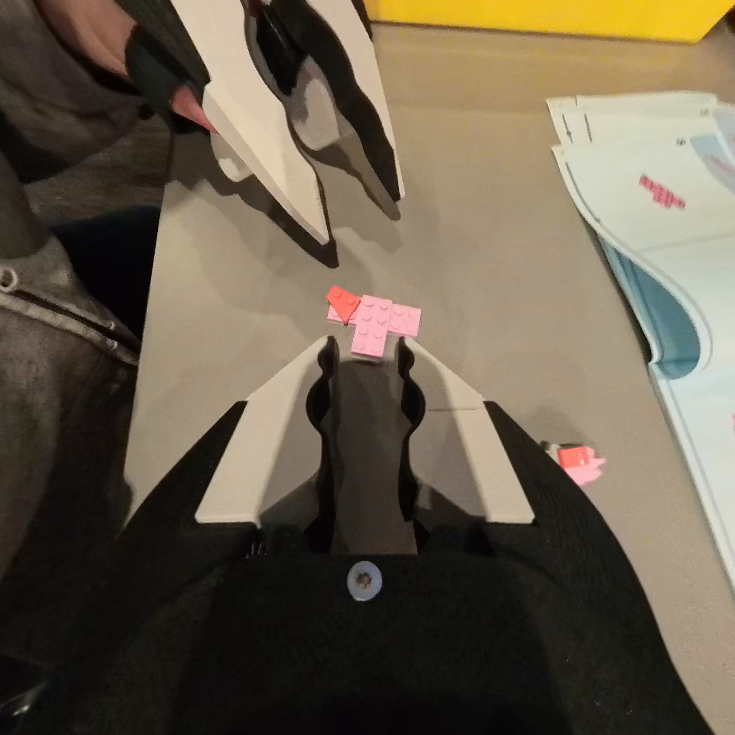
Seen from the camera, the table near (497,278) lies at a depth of 17.8 cm.
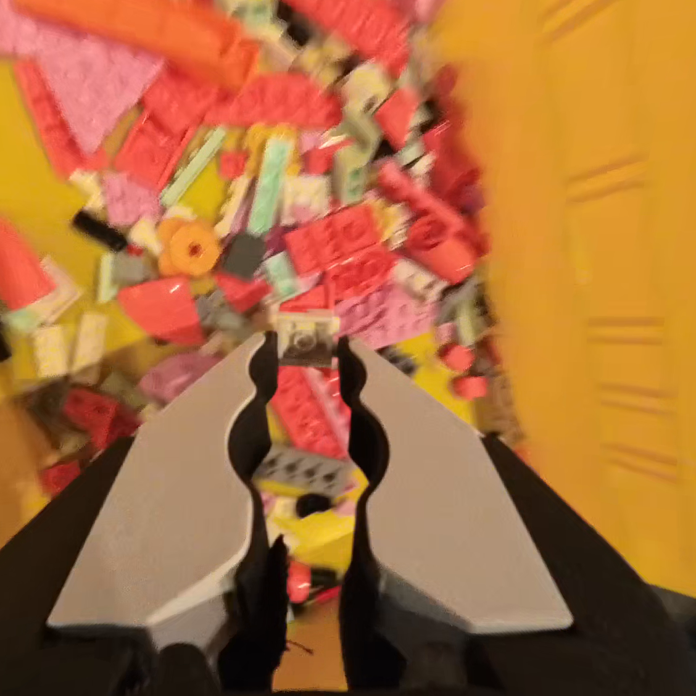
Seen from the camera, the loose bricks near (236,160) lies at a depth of 17.7 cm.
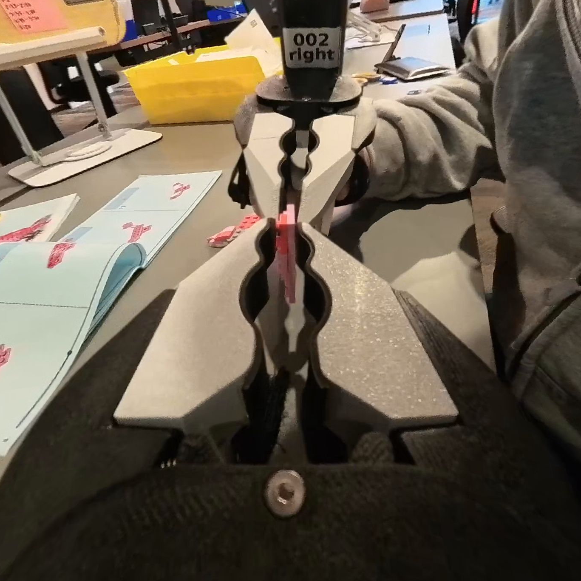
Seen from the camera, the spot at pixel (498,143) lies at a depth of 21.9 cm.
